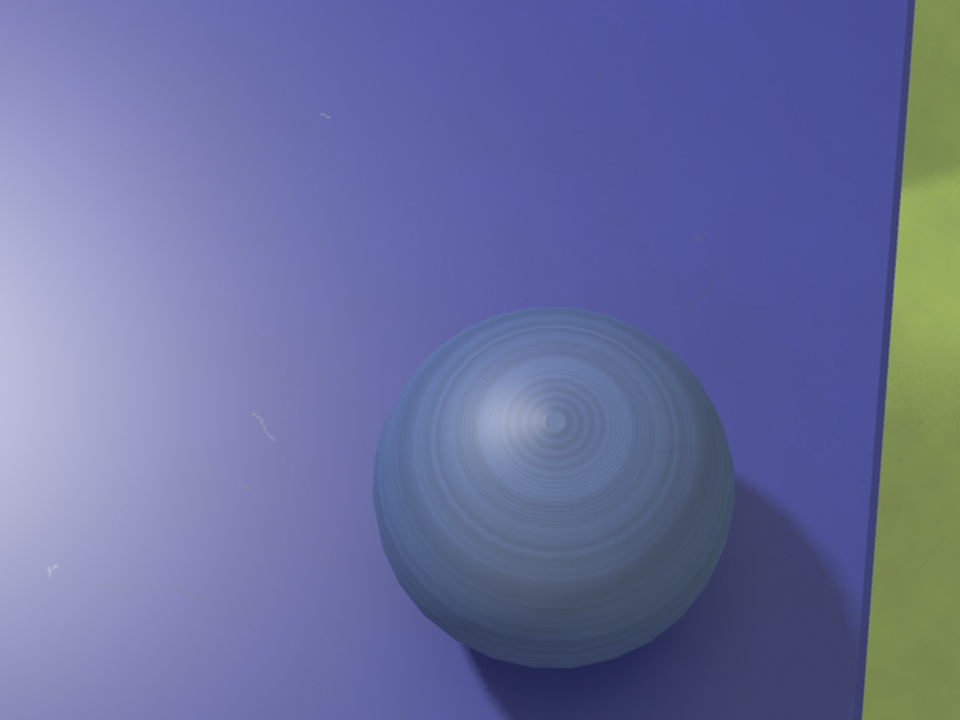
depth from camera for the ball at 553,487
31.9 centimeters
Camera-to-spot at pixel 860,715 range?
37.0 centimeters
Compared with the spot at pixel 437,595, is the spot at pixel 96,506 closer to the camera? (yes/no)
no
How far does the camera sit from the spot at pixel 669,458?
32.6 centimeters
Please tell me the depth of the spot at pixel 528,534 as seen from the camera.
32.0 centimeters
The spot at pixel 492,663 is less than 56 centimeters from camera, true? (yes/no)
yes
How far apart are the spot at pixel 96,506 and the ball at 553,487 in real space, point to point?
11.4 centimeters
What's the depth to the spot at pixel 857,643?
37.4 centimeters
